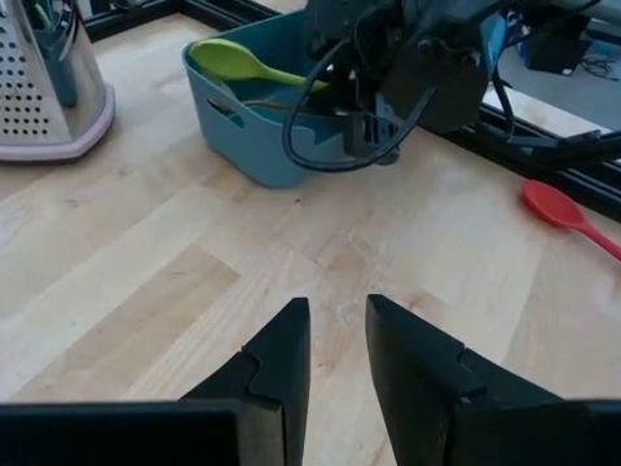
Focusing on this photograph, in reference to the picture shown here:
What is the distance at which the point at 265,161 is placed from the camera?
34.7 centimetres

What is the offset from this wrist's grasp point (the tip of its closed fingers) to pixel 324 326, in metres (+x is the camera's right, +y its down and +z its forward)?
(0.003, 0.046, 0.184)

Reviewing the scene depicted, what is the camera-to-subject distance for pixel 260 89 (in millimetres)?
423

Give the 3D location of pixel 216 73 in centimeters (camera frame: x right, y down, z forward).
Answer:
(-7.8, -13.2, 34.3)

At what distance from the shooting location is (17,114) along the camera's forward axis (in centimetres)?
30.8

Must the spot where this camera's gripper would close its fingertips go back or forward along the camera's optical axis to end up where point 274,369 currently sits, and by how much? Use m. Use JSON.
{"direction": "back", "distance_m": 0.042}

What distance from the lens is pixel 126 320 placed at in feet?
0.893

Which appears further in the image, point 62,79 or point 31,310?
point 62,79

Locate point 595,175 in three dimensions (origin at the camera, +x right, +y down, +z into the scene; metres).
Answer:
(0.300, -0.061, 0.449)

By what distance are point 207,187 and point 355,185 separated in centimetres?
13.6

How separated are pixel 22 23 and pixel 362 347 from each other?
1.036ft

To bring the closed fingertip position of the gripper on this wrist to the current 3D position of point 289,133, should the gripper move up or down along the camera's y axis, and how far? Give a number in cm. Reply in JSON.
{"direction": "up", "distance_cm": 9.2}

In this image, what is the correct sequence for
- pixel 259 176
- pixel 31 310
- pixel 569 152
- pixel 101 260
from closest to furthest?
pixel 31 310
pixel 101 260
pixel 259 176
pixel 569 152

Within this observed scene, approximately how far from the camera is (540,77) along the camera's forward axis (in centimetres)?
264.3

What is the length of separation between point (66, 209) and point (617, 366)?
435mm

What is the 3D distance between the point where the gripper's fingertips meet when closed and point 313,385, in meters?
0.173

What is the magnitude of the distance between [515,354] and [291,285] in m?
0.169

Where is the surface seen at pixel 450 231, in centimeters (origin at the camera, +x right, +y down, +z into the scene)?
(12.5, -0.2, 37.8)

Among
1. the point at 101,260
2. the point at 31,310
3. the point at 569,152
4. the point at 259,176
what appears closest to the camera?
the point at 31,310

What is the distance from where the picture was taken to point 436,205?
0.398m

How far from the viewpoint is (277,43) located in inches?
16.84

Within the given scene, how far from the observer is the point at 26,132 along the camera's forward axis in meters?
0.321

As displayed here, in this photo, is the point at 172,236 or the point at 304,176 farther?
the point at 304,176

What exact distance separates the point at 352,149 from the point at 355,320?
0.133m

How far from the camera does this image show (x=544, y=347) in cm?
31.3

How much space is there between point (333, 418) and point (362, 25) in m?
0.264

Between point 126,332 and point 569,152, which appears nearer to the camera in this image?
point 126,332
